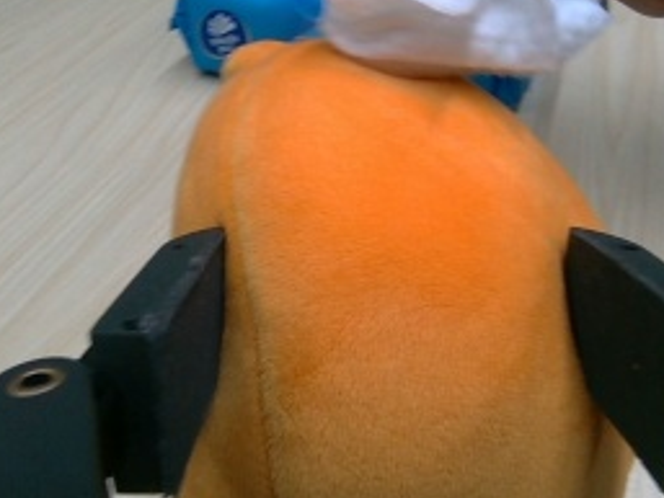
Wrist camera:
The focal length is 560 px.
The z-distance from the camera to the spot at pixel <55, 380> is 6 centimetres.
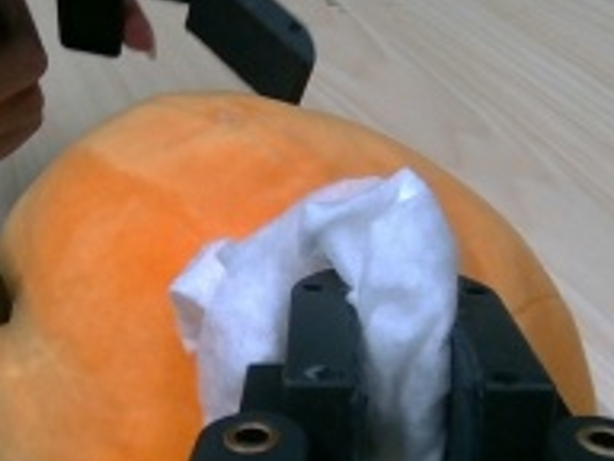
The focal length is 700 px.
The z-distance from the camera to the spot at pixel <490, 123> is 29 centimetres.
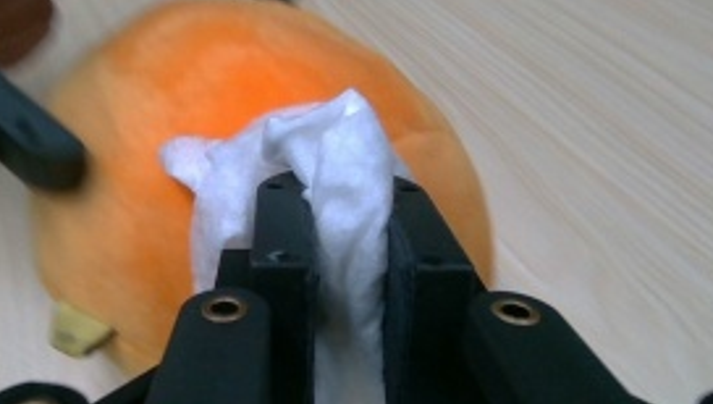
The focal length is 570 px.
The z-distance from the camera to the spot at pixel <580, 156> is 26 centimetres.
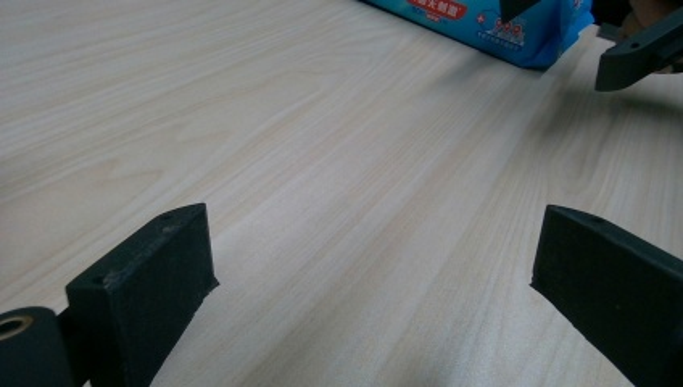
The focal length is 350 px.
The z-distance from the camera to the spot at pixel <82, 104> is 19 centimetres.
